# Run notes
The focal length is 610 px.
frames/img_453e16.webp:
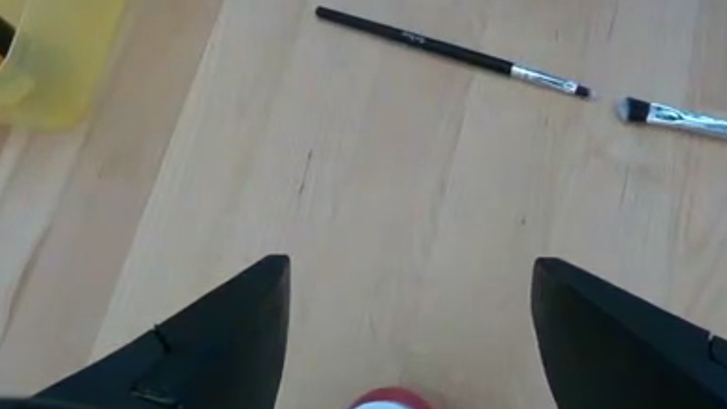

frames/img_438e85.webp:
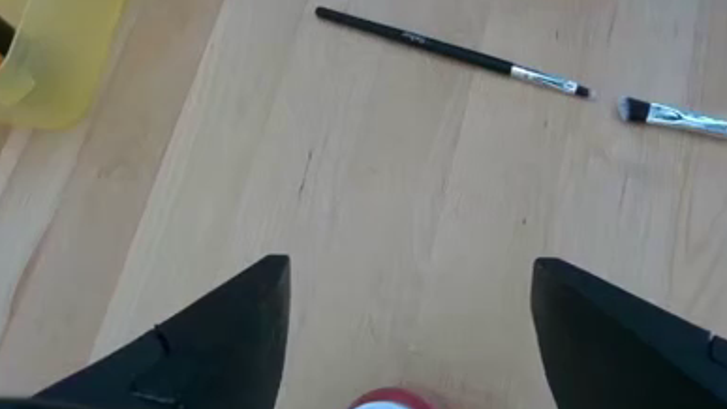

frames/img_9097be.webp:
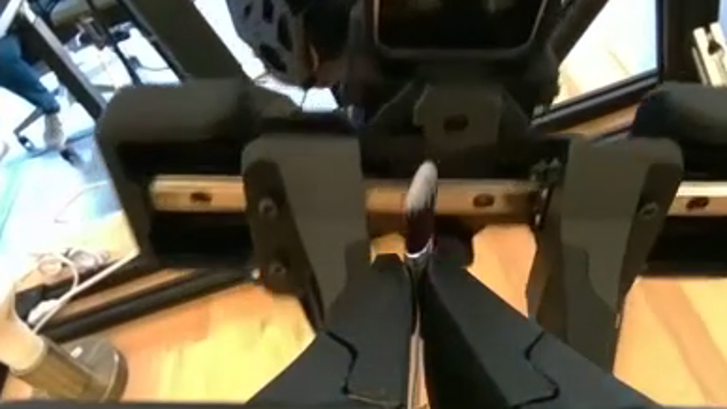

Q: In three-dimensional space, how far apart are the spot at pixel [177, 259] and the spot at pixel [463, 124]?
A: Approximately 10 cm.
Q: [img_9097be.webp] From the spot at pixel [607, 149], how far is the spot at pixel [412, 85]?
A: Somewhere around 5 cm.
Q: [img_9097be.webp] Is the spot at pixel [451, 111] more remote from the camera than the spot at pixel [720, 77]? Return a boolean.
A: false
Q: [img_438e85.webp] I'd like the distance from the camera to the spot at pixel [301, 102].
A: Somewhere near 30 cm.
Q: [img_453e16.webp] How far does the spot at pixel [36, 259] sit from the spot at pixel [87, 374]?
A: Looks like 27 cm.
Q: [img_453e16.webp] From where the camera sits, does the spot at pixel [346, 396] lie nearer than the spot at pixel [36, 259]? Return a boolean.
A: true
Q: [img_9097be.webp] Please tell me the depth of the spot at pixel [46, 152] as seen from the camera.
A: Close to 269 cm.
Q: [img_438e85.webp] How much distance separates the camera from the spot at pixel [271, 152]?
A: The depth is 29 cm.
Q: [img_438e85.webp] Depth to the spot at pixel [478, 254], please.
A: Maybe 27 cm.
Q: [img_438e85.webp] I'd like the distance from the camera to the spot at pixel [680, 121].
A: Roughly 27 cm from the viewpoint.
